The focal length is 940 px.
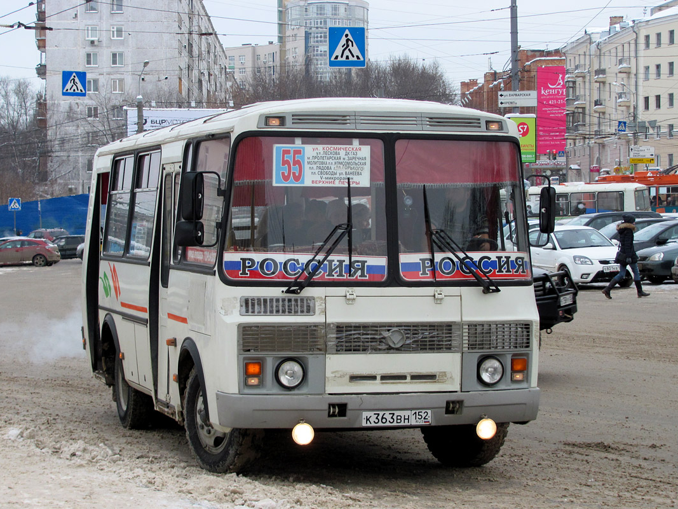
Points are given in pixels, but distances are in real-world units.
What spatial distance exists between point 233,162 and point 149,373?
2.40 m

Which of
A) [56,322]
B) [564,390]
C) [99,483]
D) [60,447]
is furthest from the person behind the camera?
[56,322]

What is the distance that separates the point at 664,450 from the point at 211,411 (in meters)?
3.78

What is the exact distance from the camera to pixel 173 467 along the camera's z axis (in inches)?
260

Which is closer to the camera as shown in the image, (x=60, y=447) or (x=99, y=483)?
(x=99, y=483)

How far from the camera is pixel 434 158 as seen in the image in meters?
6.27

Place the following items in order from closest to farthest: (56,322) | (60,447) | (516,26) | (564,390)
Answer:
1. (60,447)
2. (564,390)
3. (56,322)
4. (516,26)

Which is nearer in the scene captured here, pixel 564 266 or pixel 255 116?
pixel 255 116

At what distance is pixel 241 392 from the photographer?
5.85 m

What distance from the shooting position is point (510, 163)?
6450mm

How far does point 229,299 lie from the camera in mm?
5886

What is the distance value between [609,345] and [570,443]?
6.55m

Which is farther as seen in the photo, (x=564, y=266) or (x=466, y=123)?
(x=564, y=266)

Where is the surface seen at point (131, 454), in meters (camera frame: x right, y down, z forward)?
(-1.58, 1.53, 7.20)

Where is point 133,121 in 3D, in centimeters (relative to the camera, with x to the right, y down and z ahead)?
(-1112, -719, 5093)

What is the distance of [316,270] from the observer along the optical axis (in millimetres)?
5898

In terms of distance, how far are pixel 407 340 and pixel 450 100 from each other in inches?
2606

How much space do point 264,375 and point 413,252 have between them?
1241mm

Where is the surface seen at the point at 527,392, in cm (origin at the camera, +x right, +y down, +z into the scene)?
(124, 91, 623)

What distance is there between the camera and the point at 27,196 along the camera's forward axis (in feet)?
239

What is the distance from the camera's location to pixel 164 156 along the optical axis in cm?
746

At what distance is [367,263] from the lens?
237 inches

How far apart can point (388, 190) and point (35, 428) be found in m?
3.88
